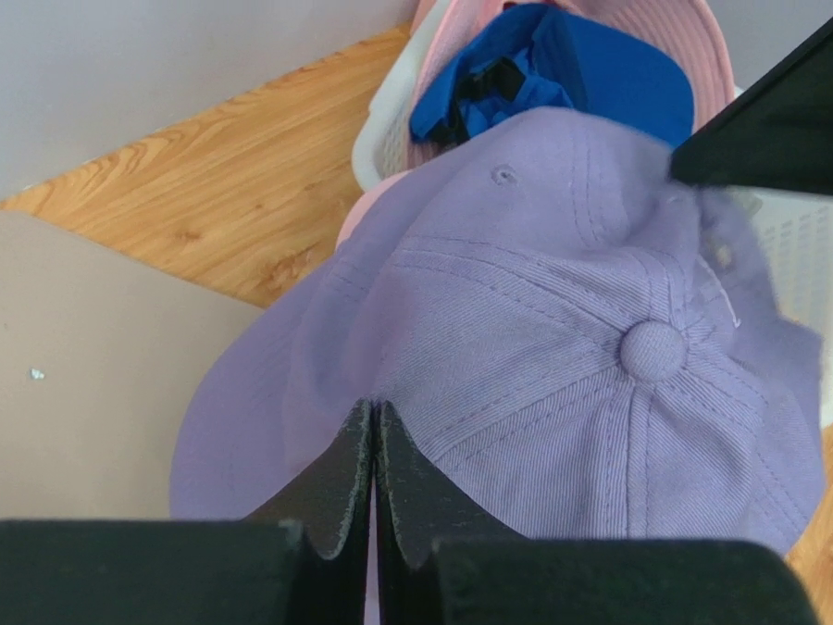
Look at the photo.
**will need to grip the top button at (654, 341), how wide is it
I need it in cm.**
1.9 centimetres

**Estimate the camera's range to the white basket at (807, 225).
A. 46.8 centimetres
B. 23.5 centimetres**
A.

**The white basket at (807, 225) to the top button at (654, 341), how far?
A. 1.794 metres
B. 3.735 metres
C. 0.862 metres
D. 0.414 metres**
D.

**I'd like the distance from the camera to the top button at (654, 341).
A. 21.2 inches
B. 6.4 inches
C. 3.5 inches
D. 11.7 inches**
B.

